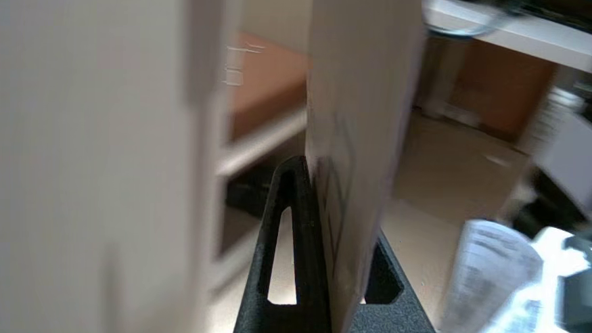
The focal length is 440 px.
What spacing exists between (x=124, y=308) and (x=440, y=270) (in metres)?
1.03

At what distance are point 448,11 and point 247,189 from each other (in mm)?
724

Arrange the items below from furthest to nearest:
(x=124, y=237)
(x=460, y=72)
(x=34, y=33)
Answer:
(x=460, y=72) → (x=124, y=237) → (x=34, y=33)

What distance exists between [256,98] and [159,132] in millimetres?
519

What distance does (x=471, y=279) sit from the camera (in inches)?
15.56

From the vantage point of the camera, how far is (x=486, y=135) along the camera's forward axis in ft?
6.81

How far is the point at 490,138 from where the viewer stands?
207.1 centimetres

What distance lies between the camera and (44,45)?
0.34 meters

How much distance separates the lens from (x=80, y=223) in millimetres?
454

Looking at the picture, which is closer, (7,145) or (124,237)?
(7,145)

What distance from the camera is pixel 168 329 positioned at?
0.74 m

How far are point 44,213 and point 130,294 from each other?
0.23m

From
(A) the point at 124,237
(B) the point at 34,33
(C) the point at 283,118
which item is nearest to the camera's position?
(B) the point at 34,33

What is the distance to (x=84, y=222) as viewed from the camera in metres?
0.46

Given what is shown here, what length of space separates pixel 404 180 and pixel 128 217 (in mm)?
1302

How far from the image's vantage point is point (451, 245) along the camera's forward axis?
57.02 inches

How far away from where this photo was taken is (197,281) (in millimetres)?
766

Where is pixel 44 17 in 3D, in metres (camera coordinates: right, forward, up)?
(-0.194, 0.333, 0.115)

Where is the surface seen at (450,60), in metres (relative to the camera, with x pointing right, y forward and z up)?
(0.663, 1.968, 0.456)

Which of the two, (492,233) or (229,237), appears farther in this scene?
(229,237)

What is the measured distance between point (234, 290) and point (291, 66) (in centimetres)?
61.6

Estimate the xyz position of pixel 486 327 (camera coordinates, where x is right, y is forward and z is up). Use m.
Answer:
(0.155, 0.361, -0.131)

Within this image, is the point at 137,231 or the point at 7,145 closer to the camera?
the point at 7,145
